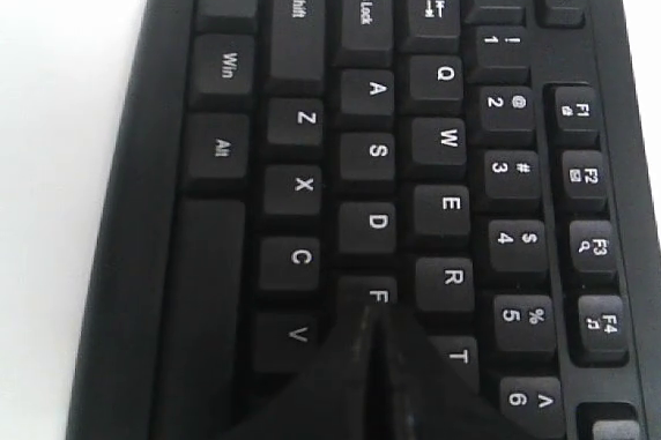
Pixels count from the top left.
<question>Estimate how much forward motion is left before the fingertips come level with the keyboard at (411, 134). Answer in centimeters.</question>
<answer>4.9 cm</answer>
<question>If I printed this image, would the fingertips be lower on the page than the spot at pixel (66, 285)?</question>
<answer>Yes</answer>
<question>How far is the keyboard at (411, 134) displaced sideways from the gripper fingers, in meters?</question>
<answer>Right 0.011 m</answer>
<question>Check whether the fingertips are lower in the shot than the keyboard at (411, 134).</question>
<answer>Yes</answer>
